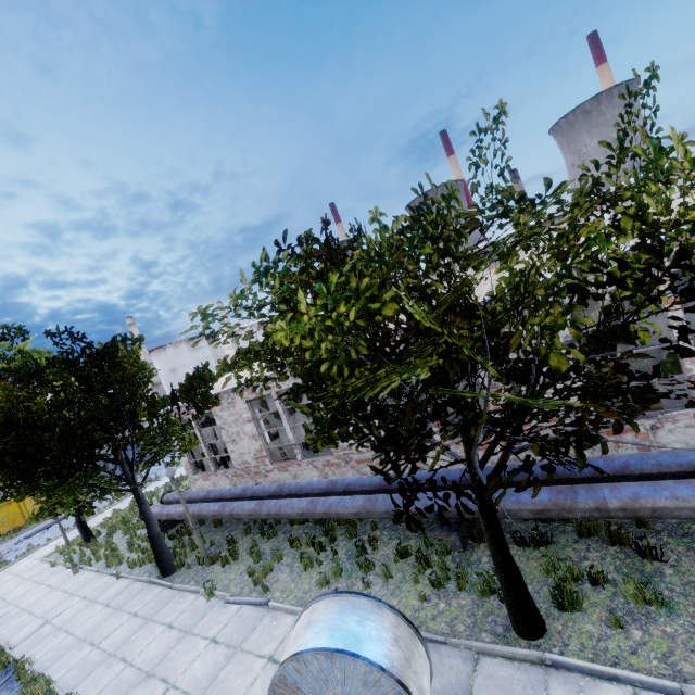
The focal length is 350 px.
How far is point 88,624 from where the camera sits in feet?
34.8

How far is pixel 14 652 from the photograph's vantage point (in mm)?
10664

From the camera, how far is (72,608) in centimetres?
1198

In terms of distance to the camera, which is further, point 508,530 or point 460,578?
point 508,530

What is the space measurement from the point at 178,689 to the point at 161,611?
341 cm

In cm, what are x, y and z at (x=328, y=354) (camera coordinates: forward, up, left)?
(365, -7, 20)

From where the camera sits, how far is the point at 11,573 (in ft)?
59.0

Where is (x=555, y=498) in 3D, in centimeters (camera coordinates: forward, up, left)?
(657, -286, -393)

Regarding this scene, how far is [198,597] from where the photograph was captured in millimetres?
9867

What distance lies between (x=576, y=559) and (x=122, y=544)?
18370mm

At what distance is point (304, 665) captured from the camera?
4289mm

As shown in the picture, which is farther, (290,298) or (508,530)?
(508,530)

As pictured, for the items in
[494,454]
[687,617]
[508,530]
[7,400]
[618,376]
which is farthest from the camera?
[7,400]

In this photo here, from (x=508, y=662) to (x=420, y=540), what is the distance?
11.5 ft

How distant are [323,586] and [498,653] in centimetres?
429

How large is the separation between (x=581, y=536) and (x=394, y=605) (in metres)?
4.02

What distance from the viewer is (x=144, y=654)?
332 inches

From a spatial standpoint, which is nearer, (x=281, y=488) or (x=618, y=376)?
(x=618, y=376)

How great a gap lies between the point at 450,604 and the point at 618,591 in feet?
9.17

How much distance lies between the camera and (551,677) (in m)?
4.90

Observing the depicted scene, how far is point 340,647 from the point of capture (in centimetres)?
423

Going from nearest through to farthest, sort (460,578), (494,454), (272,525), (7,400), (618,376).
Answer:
(618,376), (494,454), (460,578), (7,400), (272,525)

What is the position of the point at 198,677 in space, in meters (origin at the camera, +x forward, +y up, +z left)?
(7.17, -6.80, 3.08)
